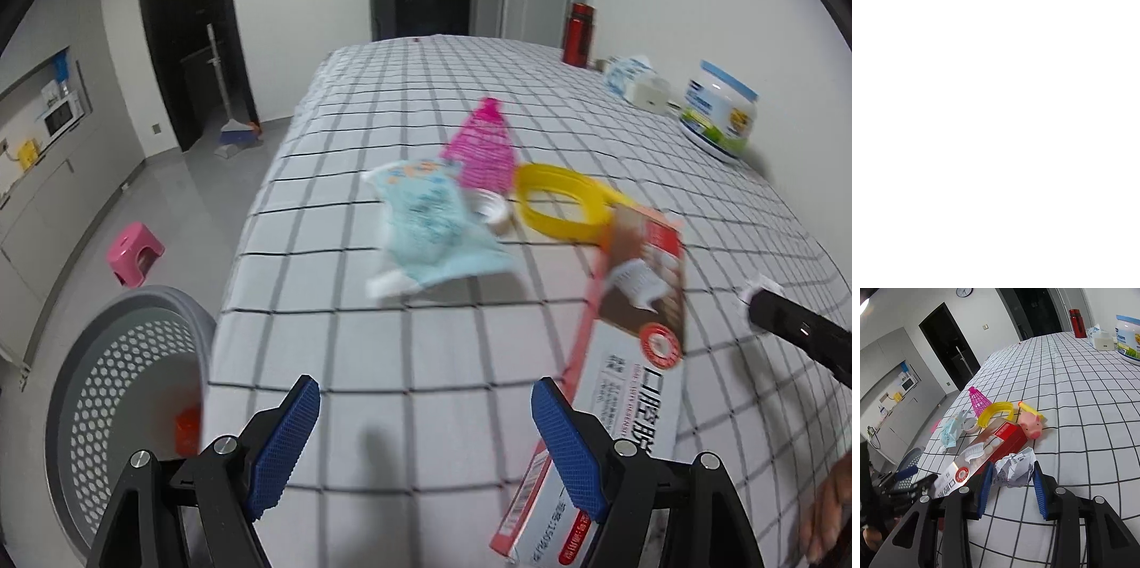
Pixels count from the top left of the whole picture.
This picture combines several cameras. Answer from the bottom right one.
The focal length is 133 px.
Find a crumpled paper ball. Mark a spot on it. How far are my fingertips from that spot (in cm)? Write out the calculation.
Where the fingertips would meet: pixel (1013, 471), depth ≈ 12.9 cm
Crumpled paper ball: pixel (1014, 470), depth ≈ 10.7 cm
Ahead = object depth - fingertip depth = 10.7 - 12.9 = -2.2 cm
Right of the fingertips ≈ 0.1 cm
Down from the fingertips ≈ -0.8 cm
Total distance = √(ahead² + right² + down²) = √((-2.2)² + 0.1² + (-0.8)²) = 2.3 cm
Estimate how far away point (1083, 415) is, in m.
0.20
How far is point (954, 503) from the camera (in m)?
0.06
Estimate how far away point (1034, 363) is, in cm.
41.8
